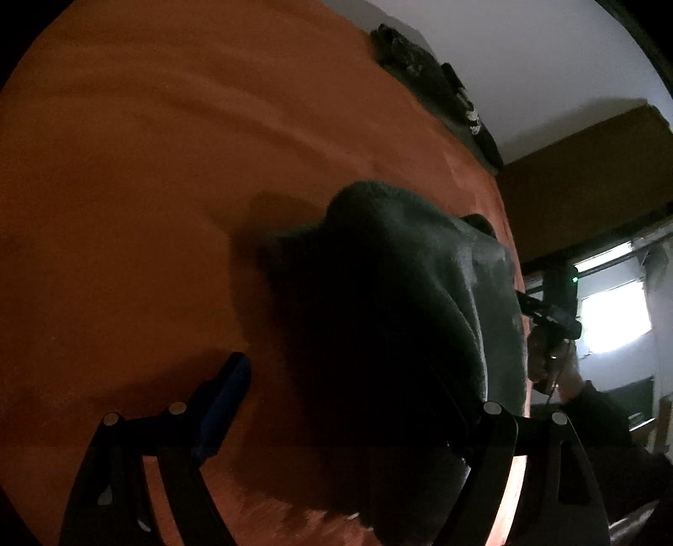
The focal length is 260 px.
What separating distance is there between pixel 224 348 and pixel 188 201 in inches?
3.46

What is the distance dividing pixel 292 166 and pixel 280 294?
0.105 meters

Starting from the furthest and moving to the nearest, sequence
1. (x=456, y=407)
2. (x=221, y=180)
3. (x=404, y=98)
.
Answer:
1. (x=404, y=98)
2. (x=221, y=180)
3. (x=456, y=407)

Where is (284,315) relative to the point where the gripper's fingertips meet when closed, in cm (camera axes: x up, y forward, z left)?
(1.7, 2.2, 3.1)

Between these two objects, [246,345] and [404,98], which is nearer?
[246,345]

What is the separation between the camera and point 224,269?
5.36 inches

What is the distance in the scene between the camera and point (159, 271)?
11.2cm

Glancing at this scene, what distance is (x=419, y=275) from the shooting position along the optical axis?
12.1 centimetres

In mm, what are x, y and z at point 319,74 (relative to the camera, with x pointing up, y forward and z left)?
(265, 243, 21)

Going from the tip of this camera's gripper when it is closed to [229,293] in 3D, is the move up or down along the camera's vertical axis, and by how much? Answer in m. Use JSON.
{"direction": "up", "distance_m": 0.030}

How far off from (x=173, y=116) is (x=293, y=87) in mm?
139

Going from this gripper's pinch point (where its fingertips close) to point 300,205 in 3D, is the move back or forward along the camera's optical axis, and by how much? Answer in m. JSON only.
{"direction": "forward", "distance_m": 0.052}

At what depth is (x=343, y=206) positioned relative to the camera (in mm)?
142

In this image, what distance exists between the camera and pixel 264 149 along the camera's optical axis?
173 mm

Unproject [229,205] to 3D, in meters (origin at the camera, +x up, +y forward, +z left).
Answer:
(0.050, 0.147, 0.067)

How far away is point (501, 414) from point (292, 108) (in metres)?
0.270

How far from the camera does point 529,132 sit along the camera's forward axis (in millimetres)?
904

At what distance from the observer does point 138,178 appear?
109mm

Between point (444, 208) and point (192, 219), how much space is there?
337mm

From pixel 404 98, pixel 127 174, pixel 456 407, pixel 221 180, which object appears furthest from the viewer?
pixel 404 98

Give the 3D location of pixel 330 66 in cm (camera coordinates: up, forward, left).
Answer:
(30.8, 26.6, 0.8)

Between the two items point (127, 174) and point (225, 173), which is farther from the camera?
point (225, 173)

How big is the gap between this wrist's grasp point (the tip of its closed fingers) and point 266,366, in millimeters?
41

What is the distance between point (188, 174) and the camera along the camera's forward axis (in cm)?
13.1

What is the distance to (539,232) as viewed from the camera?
983mm

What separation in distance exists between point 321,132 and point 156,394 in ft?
0.815

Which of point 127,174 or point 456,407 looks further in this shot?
point 127,174
